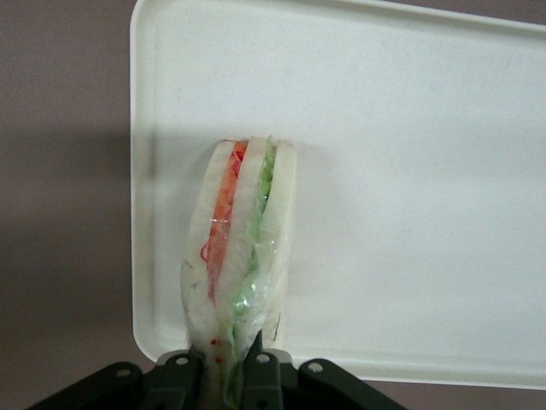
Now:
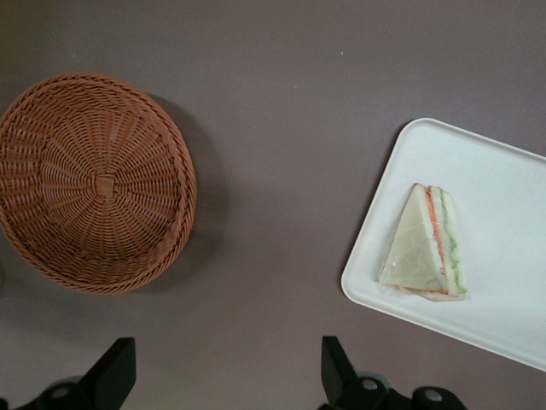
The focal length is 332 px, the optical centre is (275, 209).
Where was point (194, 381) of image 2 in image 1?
out of view
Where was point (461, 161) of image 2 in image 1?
[285, 64]
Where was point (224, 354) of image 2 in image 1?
out of view
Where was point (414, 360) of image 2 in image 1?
out of view
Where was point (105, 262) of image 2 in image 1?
out of view
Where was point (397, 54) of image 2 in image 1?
out of view
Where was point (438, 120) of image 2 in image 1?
out of view
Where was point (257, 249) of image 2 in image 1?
out of view
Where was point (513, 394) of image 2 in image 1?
out of view
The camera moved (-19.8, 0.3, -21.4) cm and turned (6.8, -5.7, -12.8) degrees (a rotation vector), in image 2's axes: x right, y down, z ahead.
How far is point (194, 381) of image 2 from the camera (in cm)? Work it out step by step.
Match in image 1: out of view, so can't triangulate
Depth by eye ≈ 52.8 cm
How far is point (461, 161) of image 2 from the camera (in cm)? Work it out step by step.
Match in image 1: (285, 64)
Lens distortion: small
Corrected for the turn = (285, 64) rotated by (-6.8, 5.7, 12.8) degrees = (344, 116)
Parallax in x = 344 - 461 = -117 px
Pixels from centre = 344 - 275 = 69 px
Depth = (focal length * move right - pixels from centre * move ahead) / parallax = (332 * (-19.8) - 69 * (-21.4)) / (-117) = (-6573.6 - (-1476.6)) / (-117) = -5097 / (-117) = 43.6 cm
